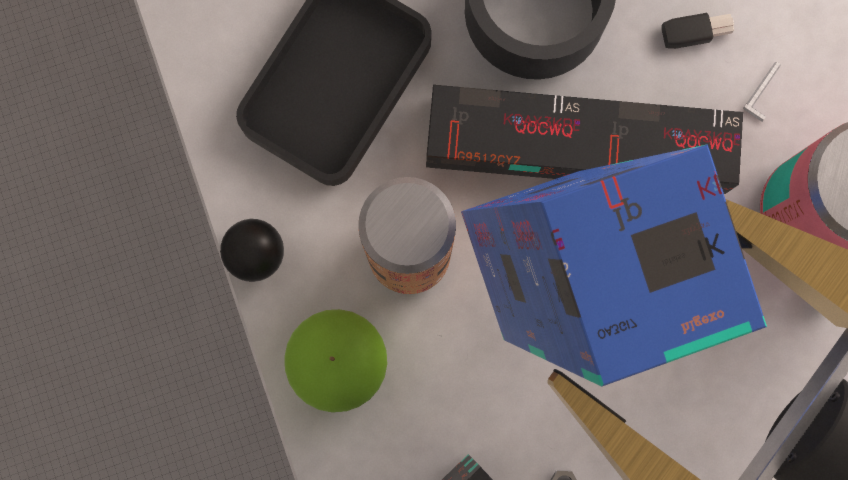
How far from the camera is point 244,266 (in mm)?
768

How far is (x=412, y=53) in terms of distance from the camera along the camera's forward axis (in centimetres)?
81.9

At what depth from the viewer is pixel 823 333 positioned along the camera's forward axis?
799 millimetres

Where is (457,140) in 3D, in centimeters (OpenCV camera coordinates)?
(2.1, -6.2, 77.7)

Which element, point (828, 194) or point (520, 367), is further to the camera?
point (520, 367)

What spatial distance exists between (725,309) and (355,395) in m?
0.324

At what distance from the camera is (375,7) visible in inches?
32.42

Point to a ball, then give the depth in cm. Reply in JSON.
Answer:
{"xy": [252, 250], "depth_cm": 76.5}

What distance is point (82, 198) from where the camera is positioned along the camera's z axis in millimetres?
1692

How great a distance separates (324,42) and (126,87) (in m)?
0.959

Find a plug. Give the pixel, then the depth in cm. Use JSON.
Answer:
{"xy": [695, 29], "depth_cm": 81.3}

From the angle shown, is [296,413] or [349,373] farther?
[296,413]

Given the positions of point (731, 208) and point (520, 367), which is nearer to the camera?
point (731, 208)

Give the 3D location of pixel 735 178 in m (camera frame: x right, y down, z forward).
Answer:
(0.194, -0.038, 0.774)

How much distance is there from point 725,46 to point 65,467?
114.4 cm

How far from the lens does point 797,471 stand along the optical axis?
1.837 ft

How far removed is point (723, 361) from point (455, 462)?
18.3 centimetres

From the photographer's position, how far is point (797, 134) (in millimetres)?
816

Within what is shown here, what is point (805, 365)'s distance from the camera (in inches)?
31.35
